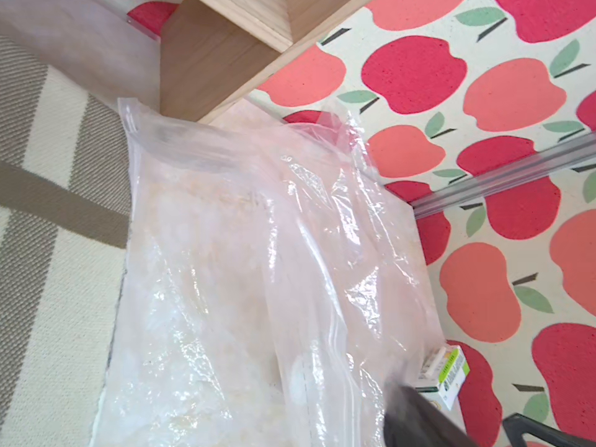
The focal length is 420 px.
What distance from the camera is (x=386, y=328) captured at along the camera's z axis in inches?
30.50

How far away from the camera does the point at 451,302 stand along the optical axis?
3.328 ft

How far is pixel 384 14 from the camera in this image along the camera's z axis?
24.51 inches

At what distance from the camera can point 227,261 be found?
20.57 inches

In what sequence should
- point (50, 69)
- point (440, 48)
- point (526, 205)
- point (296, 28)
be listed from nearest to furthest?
point (50, 69), point (296, 28), point (440, 48), point (526, 205)

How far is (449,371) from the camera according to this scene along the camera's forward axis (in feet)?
2.62

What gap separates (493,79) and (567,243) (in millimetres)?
336

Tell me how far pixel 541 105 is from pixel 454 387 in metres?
0.48

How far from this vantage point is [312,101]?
75.8 cm

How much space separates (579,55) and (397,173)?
351 millimetres

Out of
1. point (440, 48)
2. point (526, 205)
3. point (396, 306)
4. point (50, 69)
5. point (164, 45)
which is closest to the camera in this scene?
point (50, 69)

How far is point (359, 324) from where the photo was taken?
712mm

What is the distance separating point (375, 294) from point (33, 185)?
635 mm

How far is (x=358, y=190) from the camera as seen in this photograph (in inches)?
32.37

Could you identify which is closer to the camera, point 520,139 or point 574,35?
point 574,35

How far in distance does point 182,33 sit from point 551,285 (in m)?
0.79

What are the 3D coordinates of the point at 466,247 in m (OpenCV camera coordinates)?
(0.341, 0.040, 1.027)

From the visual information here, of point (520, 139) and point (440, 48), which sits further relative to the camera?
point (520, 139)

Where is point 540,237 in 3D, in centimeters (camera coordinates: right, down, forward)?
(44.2, 1.6, 94.8)

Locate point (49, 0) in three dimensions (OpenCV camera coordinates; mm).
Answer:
(-290, -246, 415)

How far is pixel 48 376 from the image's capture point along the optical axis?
20.4 centimetres

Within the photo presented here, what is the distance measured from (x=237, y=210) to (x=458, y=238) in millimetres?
632

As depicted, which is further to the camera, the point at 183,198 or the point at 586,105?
the point at 586,105
